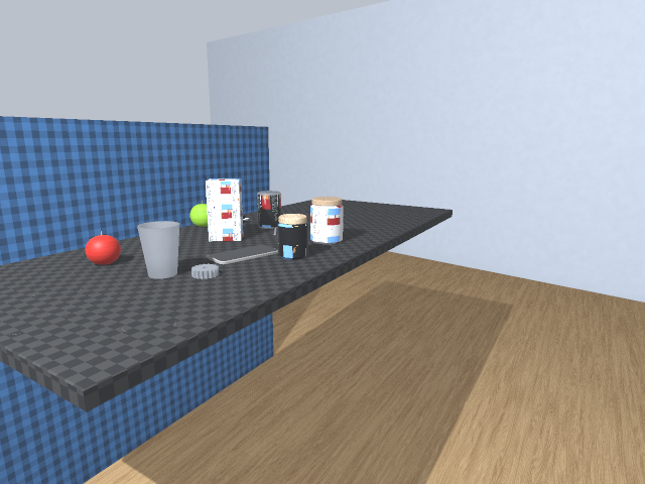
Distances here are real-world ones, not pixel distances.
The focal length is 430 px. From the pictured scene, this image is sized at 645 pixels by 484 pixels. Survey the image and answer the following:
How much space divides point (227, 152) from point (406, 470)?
148.3 cm

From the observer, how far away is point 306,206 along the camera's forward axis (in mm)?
1767

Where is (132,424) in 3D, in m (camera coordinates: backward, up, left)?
(-1.661, -0.709, 0.740)

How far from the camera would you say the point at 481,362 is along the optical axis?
235.6cm

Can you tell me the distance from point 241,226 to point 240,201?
2.75 inches

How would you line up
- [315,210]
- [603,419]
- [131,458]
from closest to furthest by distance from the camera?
[315,210], [131,458], [603,419]

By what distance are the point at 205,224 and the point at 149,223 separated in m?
0.447

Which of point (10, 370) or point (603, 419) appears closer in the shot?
point (10, 370)

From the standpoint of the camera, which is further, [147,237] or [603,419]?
[603,419]

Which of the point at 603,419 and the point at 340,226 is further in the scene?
the point at 603,419

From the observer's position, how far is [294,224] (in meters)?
0.967

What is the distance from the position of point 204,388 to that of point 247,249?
3.922 feet

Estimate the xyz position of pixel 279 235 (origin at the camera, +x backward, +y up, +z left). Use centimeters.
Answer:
(-98.5, 1.5, 9.9)

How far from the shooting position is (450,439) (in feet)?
5.752

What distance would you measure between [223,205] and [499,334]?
86.45 inches

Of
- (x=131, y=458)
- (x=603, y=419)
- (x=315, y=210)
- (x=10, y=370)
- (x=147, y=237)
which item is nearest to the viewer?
(x=147, y=237)

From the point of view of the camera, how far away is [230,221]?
1148 mm

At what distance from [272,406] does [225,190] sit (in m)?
1.219

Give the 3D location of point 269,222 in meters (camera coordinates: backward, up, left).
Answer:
(-1.314, 0.061, 0.163)

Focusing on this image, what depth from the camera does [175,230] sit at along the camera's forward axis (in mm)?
844

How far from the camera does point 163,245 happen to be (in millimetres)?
830

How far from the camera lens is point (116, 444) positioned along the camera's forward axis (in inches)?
63.44

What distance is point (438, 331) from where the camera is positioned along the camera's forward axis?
273.6 centimetres
